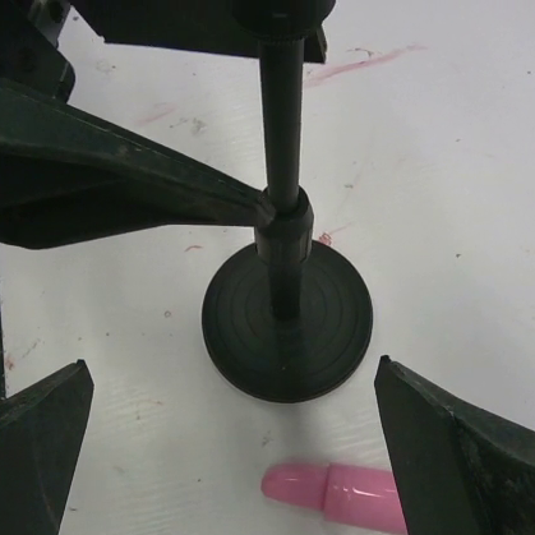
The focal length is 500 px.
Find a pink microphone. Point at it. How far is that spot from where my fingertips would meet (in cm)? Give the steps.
Where the fingertips would meet: at (231, 375), depth ~ 14.9 cm
Pink microphone: at (358, 497), depth ~ 26.5 cm
Forward = object depth - fingertip depth = 26.5 - 14.9 = 11.6 cm
Right of the fingertips ~ 6.2 cm
Down from the fingertips ~ 8.0 cm
Straight-line distance = sqrt(forward**2 + right**2 + down**2) = sqrt(11.6**2 + 6.2**2 + 8.0**2) = 15.4 cm
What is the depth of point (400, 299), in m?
0.331
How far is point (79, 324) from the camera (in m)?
0.345
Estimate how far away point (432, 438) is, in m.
0.103
